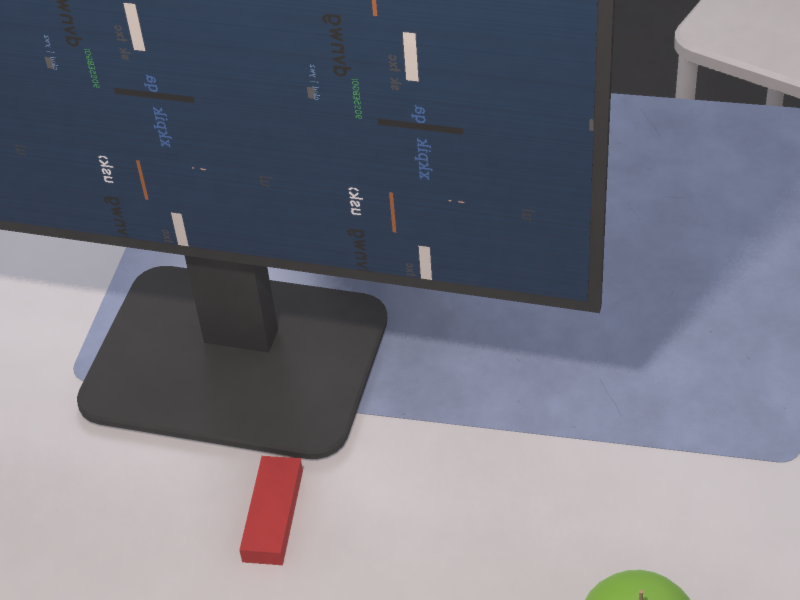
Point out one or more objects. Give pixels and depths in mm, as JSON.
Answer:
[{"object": "monitor", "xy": [301, 182], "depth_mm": 1110}]

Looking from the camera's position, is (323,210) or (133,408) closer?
(323,210)

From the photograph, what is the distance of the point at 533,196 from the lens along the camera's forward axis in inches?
41.93

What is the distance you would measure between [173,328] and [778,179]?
53.6 centimetres

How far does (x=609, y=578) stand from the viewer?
1.05 m

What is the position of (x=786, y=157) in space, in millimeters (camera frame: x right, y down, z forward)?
(340, -125, 1408)

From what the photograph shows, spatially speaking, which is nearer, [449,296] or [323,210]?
[323,210]

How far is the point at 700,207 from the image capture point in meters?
1.37

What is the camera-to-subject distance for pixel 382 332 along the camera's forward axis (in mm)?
1285

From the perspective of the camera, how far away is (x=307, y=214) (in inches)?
44.55

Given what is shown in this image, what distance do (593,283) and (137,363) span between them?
0.39 meters

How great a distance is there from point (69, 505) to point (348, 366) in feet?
0.78

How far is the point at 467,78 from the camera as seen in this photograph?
100.6 centimetres

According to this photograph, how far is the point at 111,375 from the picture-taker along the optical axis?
1.27 metres

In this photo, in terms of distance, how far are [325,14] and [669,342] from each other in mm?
431

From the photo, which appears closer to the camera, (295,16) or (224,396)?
(295,16)

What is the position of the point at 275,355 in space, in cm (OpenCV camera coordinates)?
(-9.9, 4.4, 127.0)

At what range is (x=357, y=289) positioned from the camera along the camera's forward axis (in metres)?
1.33
